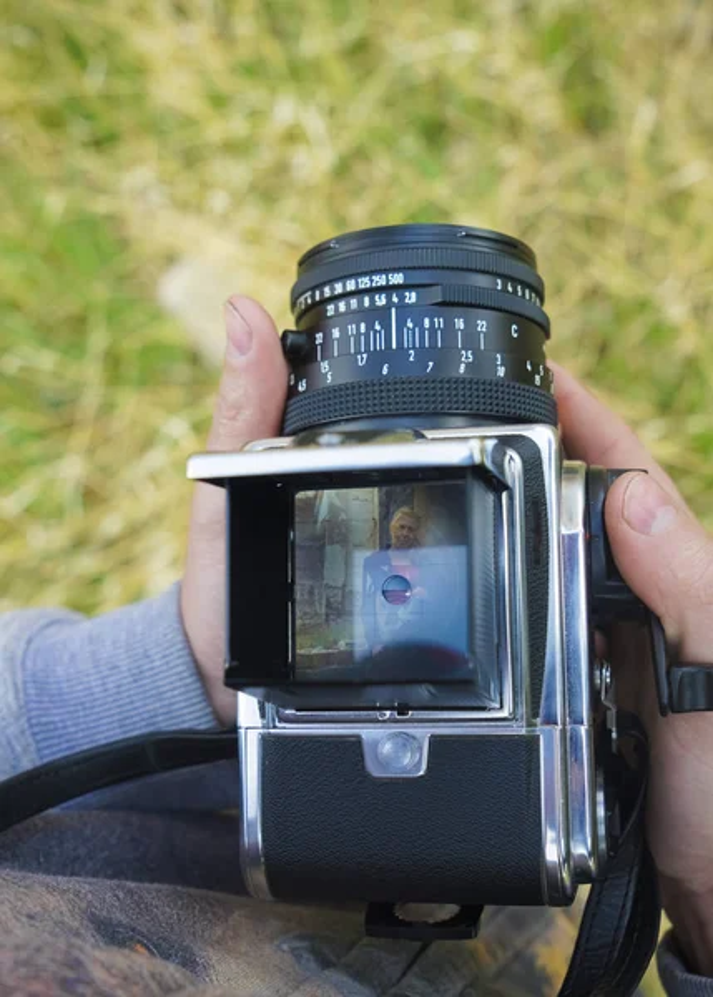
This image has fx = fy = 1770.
true length of the ribbed focus grip: 75 millimeters
max dimension of the medium format camera at [422, 594]: 192 millimeters
gripper opening for the camera lens: 76 millimeters
